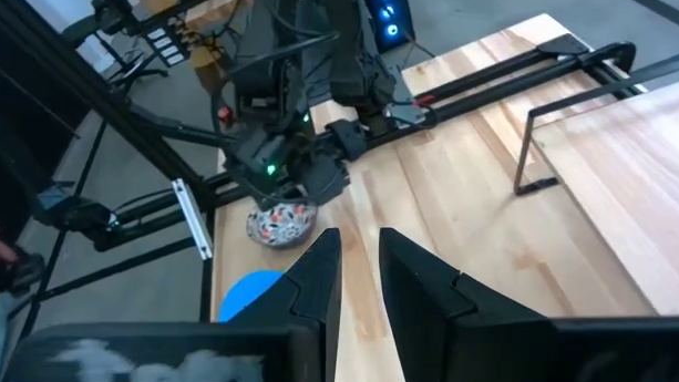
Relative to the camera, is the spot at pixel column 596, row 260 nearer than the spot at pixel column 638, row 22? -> yes
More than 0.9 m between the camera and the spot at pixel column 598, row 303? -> no
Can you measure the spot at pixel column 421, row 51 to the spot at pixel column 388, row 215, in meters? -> 1.853 m
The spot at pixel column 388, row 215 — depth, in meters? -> 0.584 m
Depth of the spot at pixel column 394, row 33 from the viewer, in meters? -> 2.136 m
